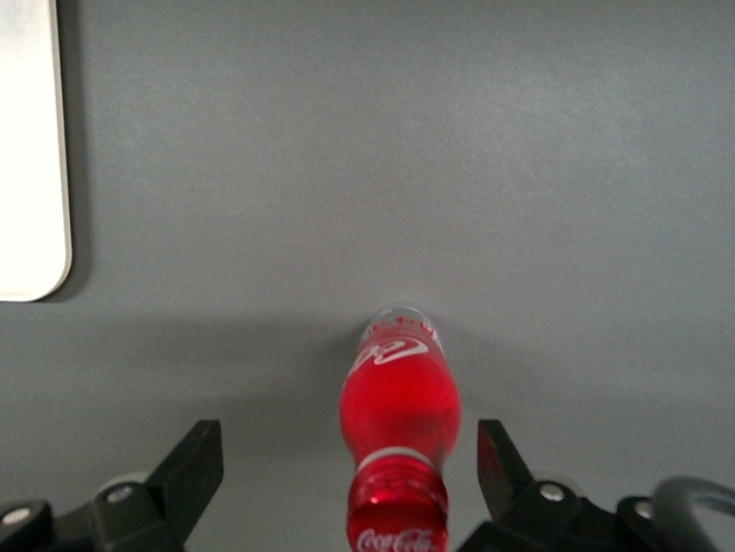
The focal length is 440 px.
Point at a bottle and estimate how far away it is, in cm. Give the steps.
Pixel: (399, 405)
Endpoints: (341, 428), (458, 428)
Span in the image = 458 - 341 = 117 px
Actual span ≈ 4.0 cm
Depth = focal length · actual span / span in the image = 440 · 4.0 / 117 = 15.0 cm
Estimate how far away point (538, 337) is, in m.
0.269
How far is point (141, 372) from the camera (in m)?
0.282
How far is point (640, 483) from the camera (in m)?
0.278
